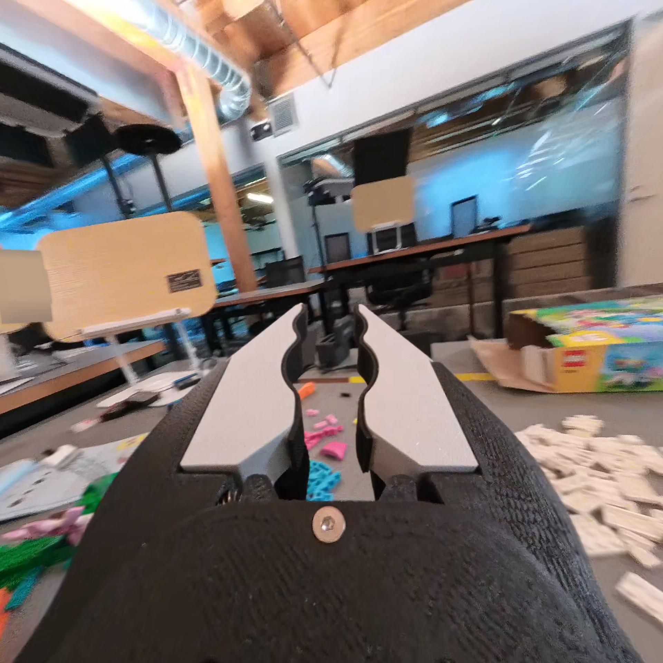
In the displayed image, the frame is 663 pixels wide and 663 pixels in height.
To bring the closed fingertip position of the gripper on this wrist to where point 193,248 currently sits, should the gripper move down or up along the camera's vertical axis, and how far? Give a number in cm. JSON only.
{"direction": "up", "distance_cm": 16.9}

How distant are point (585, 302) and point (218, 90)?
14.516ft

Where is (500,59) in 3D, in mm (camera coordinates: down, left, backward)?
(-2751, -1704, -2810)

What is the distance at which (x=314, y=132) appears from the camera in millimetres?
3583

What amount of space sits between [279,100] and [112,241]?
4079mm

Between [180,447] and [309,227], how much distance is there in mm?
4335

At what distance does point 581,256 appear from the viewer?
10.179 feet

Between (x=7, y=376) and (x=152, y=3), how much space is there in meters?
2.51

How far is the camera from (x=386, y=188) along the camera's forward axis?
4.889 ft

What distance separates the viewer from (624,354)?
11.91 inches

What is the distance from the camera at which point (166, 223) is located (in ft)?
1.99

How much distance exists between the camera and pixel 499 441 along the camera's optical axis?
0.07 m

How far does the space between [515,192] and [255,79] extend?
3.44 metres

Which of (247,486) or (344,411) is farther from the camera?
(344,411)

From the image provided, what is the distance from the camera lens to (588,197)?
9.704 feet

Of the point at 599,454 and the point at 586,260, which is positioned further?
the point at 586,260

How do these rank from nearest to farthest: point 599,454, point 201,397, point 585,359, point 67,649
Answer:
1. point 67,649
2. point 201,397
3. point 599,454
4. point 585,359

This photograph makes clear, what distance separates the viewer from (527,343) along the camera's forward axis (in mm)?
449

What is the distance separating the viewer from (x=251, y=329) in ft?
8.48

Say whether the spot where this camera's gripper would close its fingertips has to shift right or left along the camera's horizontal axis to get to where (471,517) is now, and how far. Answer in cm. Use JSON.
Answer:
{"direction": "right", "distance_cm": 2.8}

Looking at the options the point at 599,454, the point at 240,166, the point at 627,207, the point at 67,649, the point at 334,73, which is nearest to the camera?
the point at 67,649

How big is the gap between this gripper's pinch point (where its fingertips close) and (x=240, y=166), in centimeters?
472.0

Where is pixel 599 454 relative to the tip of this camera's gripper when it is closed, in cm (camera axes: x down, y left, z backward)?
(11.8, -22.7, -8.3)

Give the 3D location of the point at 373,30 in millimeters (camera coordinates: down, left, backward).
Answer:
(-3257, -458, -3010)

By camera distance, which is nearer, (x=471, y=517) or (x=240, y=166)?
(x=471, y=517)

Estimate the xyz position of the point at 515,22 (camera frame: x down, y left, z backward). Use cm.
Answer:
(-299.1, -177.7, -269.4)

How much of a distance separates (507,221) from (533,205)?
27.8 centimetres
